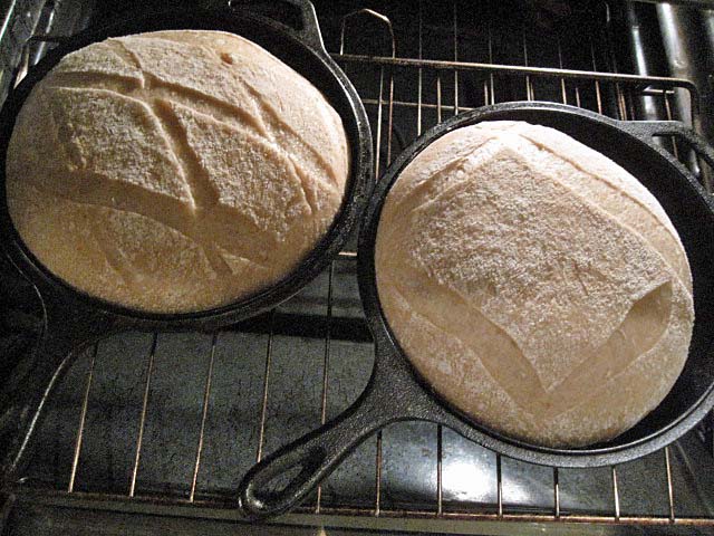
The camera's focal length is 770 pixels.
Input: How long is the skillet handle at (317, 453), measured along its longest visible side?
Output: It comes to about 12.6 cm.
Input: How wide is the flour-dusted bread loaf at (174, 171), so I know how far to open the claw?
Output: Something like 24.2 cm.
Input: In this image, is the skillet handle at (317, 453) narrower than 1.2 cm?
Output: No.
